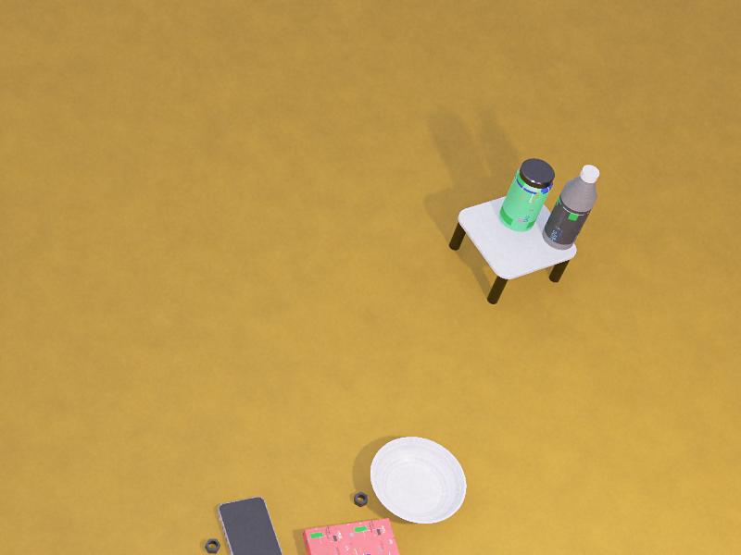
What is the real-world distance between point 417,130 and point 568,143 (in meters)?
0.314

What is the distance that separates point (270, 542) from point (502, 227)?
2.412 feet

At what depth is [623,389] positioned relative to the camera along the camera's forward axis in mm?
2341

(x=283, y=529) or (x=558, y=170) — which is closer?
(x=283, y=529)

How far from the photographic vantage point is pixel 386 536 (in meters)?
2.034

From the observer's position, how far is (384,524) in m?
2.047

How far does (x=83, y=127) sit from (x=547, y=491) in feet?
3.453

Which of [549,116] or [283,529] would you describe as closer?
[283,529]

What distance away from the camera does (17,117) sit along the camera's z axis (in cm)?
243.0

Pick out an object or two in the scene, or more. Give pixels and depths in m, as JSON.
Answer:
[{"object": "jar", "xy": [527, 194], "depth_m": 2.324}]

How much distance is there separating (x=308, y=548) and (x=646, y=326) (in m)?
0.804

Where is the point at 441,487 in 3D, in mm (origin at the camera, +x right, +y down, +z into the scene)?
(112, 331, 2130)

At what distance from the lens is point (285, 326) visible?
226.7 cm

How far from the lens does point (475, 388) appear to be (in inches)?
89.46

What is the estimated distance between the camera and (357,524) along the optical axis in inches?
80.22

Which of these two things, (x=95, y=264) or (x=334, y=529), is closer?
(x=334, y=529)

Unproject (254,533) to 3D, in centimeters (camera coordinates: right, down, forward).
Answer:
(-17.3, 38.1, 200.6)

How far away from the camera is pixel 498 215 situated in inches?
95.24
